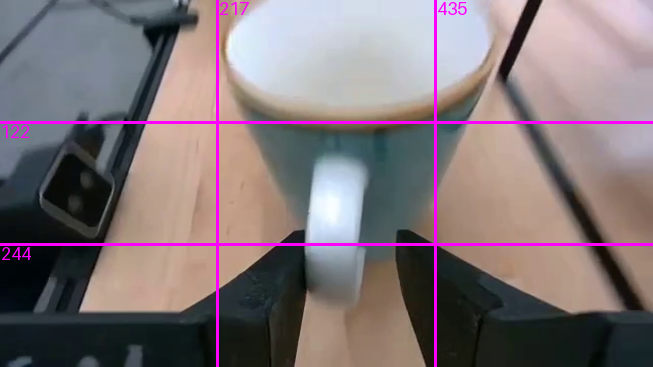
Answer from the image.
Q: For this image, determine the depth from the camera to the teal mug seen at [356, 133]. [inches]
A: 3.8 inches
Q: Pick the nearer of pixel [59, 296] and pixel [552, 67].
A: Pixel [59, 296]
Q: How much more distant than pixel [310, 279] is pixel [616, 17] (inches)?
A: 8.5 inches
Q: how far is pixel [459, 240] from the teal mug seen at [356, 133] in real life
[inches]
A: 4.9 inches
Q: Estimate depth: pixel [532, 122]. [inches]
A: 9.3 inches
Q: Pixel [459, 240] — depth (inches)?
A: 7.4 inches
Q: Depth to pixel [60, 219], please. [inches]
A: 7.0 inches
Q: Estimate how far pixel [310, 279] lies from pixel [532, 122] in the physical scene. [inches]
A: 8.8 inches
